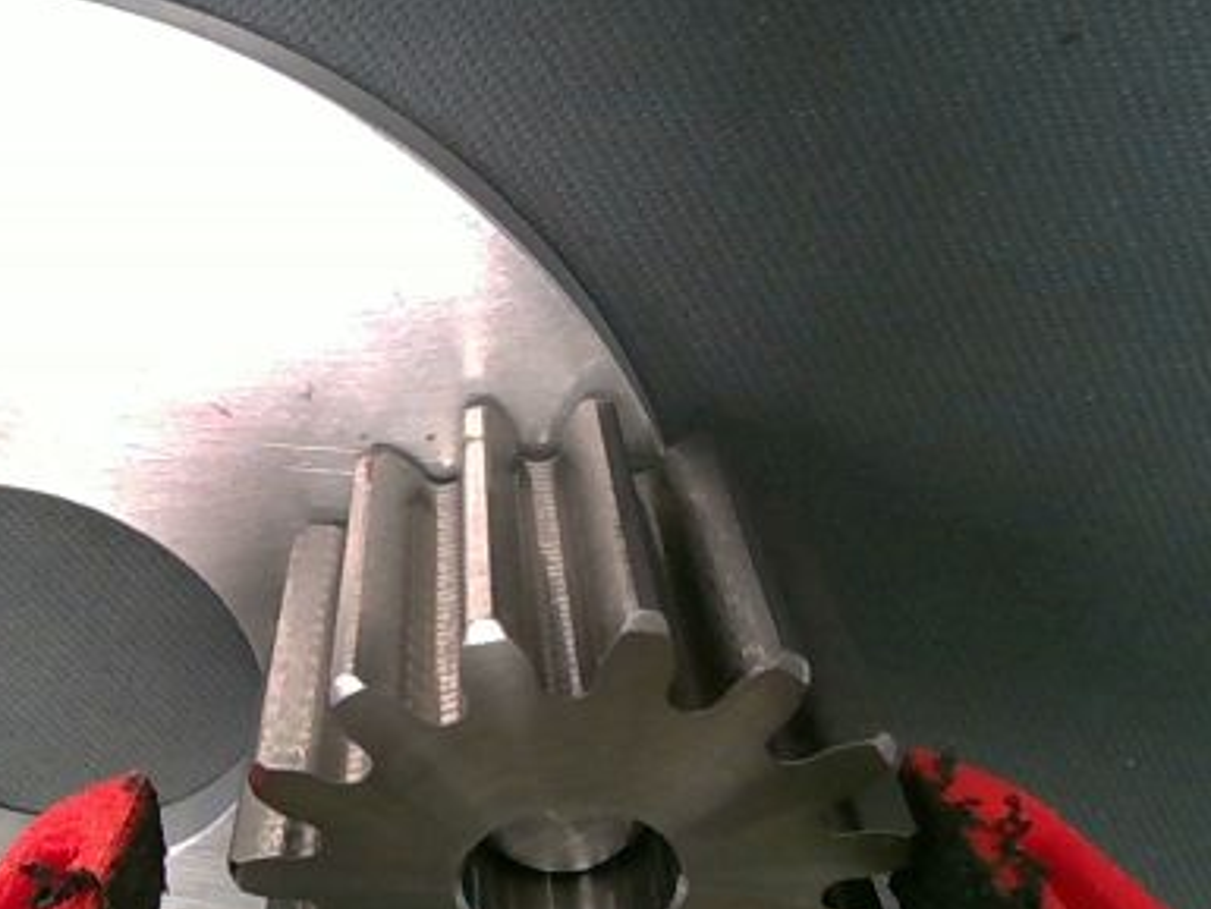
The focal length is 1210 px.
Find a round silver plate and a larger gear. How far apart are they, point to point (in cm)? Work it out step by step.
Round silver plate: pixel (51, 234), depth ≈ 9.8 cm
Larger gear: pixel (526, 809), depth ≈ 8.1 cm
Offset across the image ≈ 5.6 cm
Depth offset = 9.8 - 8.1 = 1.7 cm
Distance = √(offset across the image² + depth offset²) = √(5.6² + 1.7²) = 5.9 cm
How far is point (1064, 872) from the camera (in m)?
0.075
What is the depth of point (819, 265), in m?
0.106
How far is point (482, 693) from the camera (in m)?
0.076
